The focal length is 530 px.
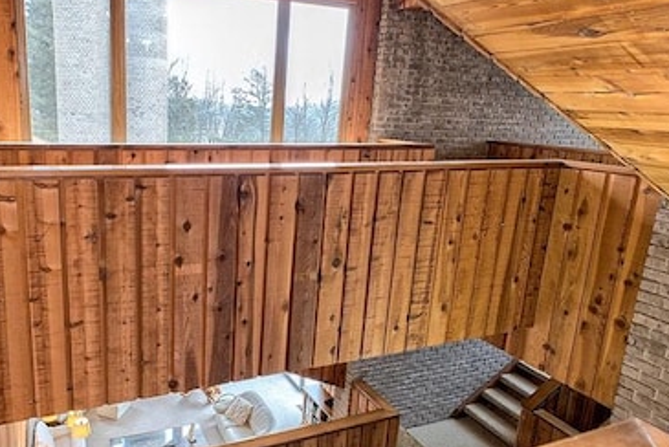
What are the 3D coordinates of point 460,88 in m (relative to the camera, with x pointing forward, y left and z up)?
(5.98, -1.29, 1.44)

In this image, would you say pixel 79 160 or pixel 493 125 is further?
pixel 493 125

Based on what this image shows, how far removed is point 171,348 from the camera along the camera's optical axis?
239cm

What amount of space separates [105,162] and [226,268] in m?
1.67

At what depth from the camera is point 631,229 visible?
3321 mm

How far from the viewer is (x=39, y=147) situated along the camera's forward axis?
3.11 meters

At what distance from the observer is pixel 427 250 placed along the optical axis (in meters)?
3.01

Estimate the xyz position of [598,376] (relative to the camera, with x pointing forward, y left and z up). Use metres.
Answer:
(3.54, -1.55, -0.93)

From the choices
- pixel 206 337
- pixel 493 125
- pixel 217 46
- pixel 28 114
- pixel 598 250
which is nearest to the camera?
pixel 206 337

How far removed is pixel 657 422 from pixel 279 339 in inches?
86.8

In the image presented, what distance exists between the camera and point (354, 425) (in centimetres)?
455

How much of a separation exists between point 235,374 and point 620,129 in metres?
2.15

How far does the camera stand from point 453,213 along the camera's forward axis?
120 inches

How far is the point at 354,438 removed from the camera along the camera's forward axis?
4592 millimetres

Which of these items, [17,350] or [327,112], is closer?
[17,350]

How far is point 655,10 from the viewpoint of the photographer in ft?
5.84

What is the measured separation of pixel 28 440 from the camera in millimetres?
4526

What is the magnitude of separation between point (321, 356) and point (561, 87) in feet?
5.65

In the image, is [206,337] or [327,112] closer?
[206,337]

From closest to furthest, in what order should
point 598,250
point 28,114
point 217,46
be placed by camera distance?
point 598,250
point 28,114
point 217,46

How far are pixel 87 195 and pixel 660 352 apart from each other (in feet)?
10.4

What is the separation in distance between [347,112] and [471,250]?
298cm

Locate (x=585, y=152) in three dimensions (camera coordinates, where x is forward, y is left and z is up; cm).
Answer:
(614, -257, 75)
